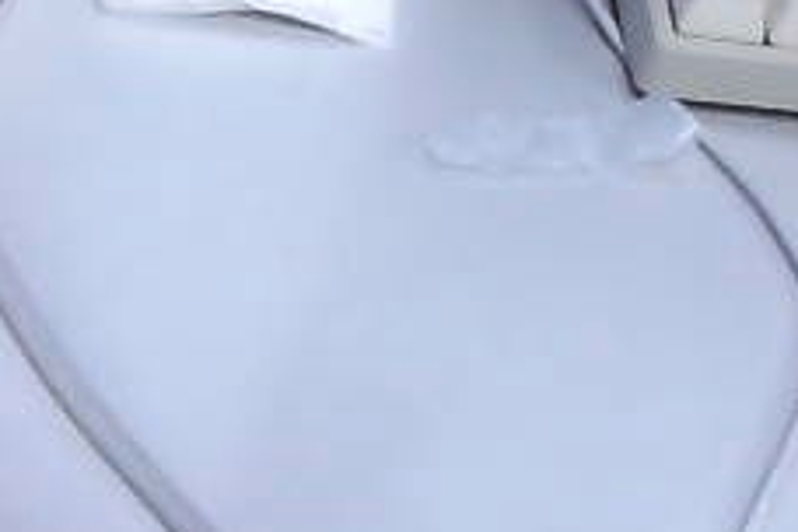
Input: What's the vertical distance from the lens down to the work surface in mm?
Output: 217 millimeters
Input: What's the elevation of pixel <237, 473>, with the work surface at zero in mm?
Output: 0 millimeters
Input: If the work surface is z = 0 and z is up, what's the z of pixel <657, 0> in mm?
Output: 21 millimeters
